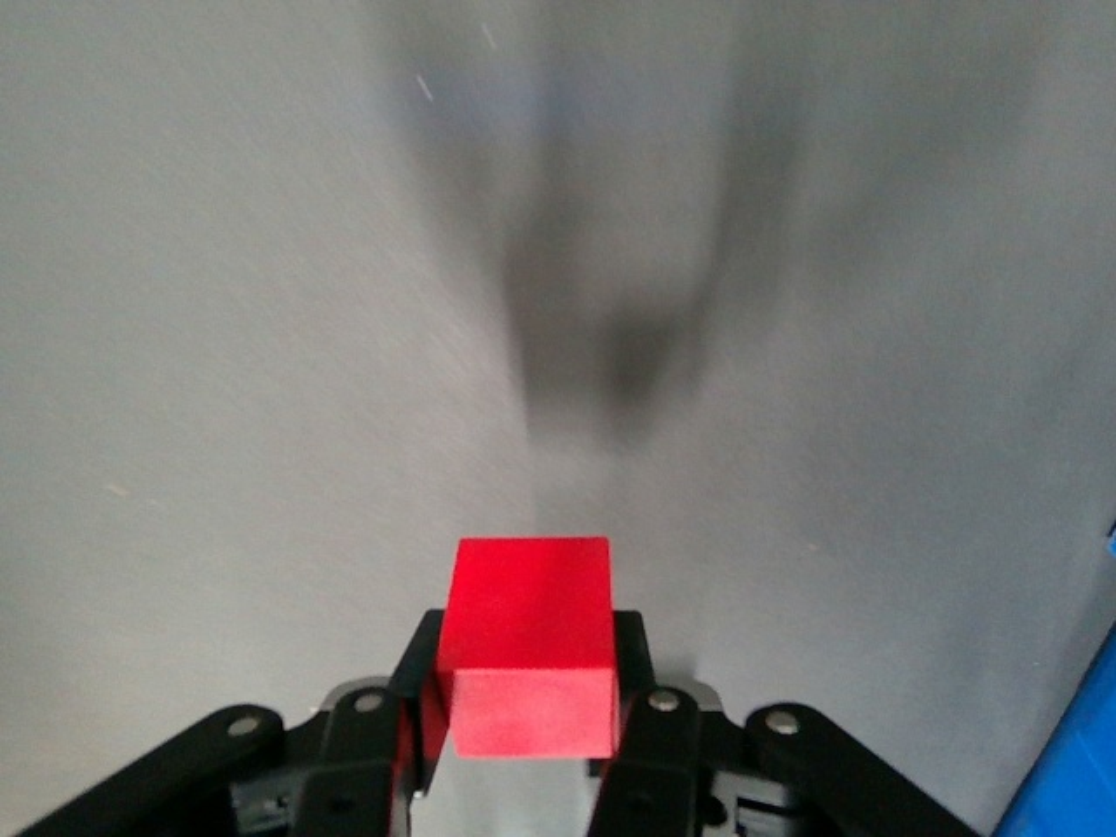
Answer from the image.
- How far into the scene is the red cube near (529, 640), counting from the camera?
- Somewhere near 13.3 cm.
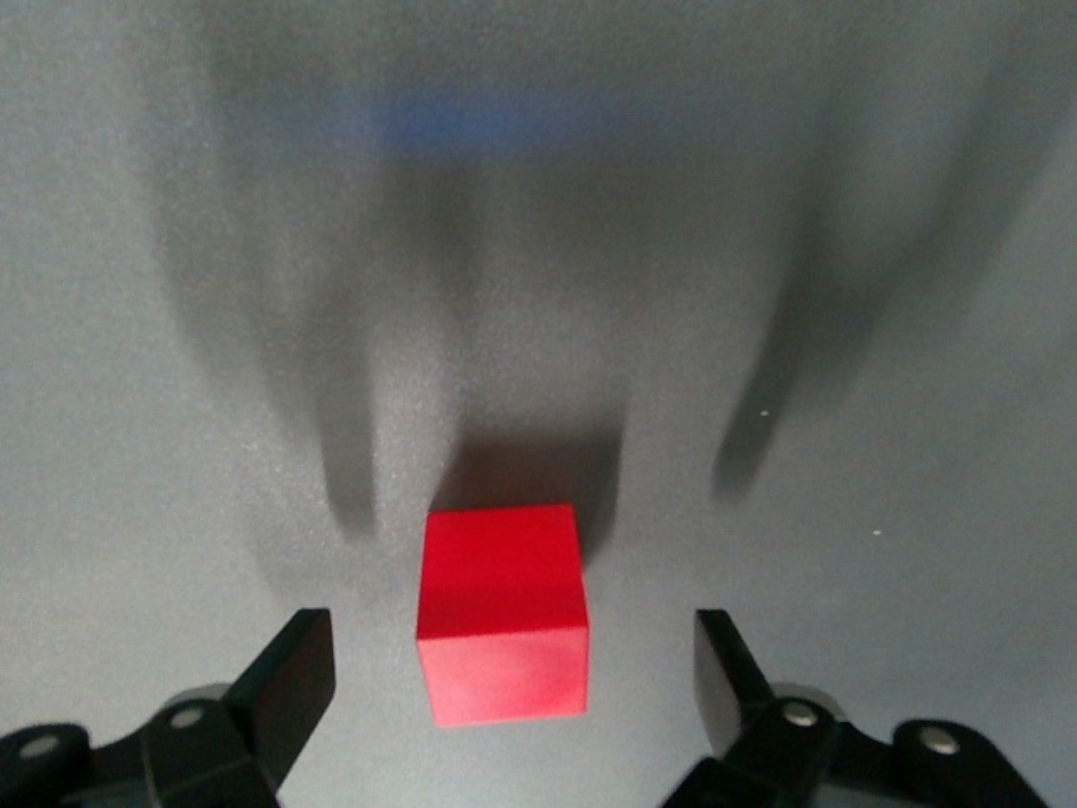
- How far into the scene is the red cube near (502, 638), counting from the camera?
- Somewhere near 13.1 cm.
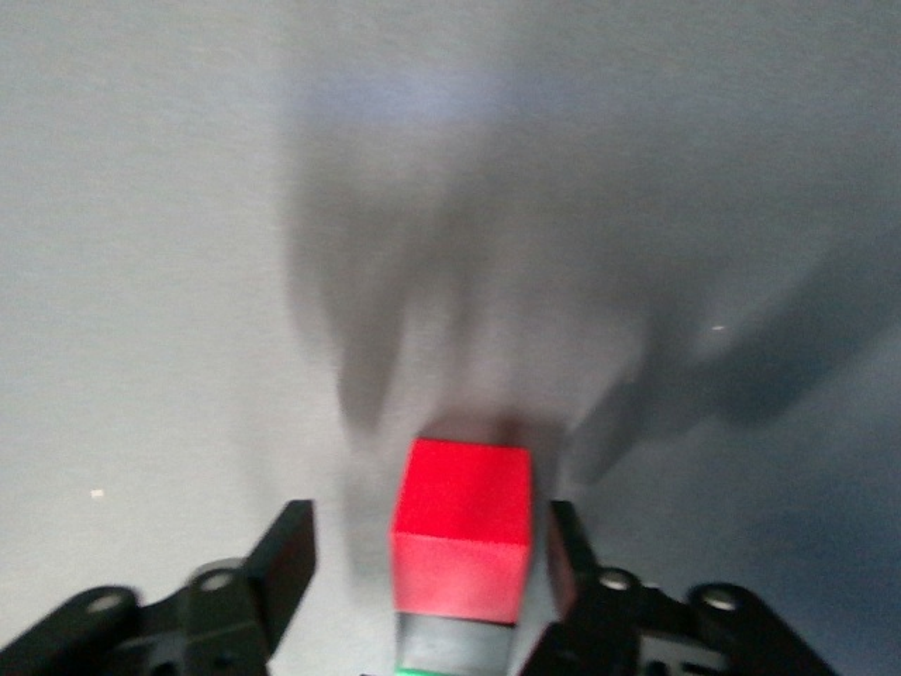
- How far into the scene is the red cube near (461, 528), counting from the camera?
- Somewhere near 13.7 cm.
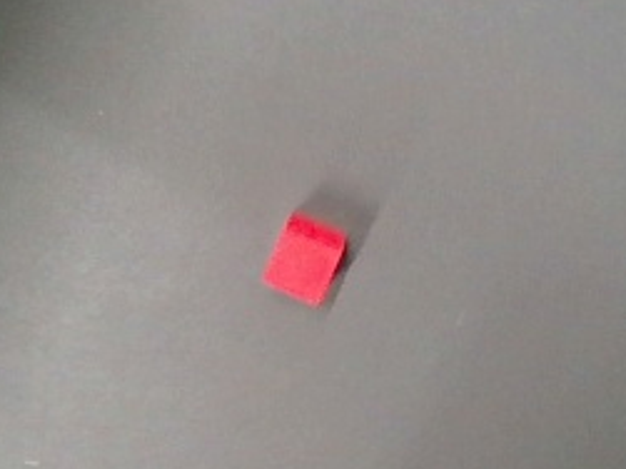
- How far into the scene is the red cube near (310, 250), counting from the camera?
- Somewhere near 56.1 cm.
